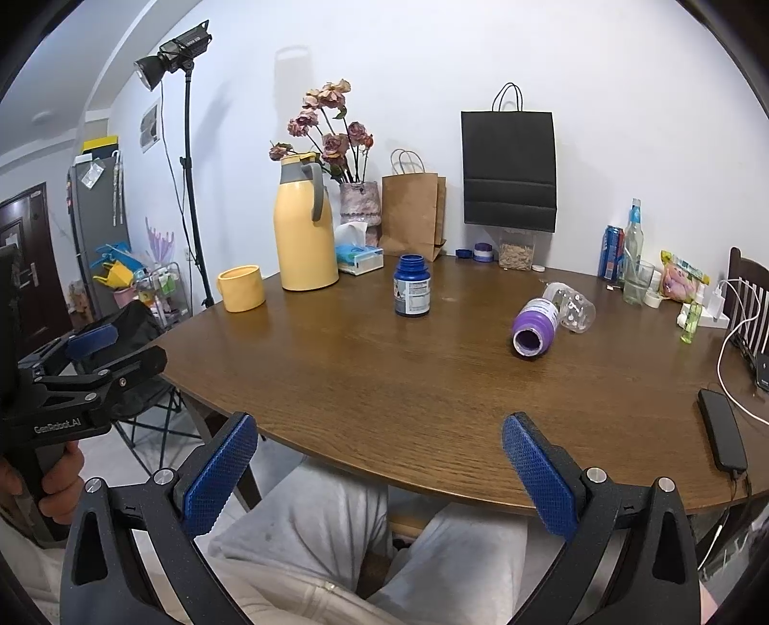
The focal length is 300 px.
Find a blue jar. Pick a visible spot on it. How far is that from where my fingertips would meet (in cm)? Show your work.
Where the fingertips would meet: at (383, 407), depth: about 12.9 cm
Blue jar: at (412, 276), depth: about 47.6 cm
Forward = object depth - fingertip depth = 47.6 - 12.9 = 34.7 cm
Right of the fingertips: about 5.0 cm
Down from the fingertips: about -11.7 cm
Straight-line distance = sqrt(forward^2 + right^2 + down^2) = sqrt(34.7^2 + 5.0^2 + (-11.7)^2) = 37.0 cm
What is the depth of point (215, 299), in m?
1.534
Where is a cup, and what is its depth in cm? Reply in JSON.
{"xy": [634, 292], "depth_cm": 51.9}
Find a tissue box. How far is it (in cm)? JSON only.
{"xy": [356, 261], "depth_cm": 71.8}
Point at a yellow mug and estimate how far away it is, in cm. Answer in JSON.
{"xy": [241, 287], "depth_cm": 54.8}
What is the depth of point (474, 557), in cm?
24.1
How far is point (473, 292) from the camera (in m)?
0.610
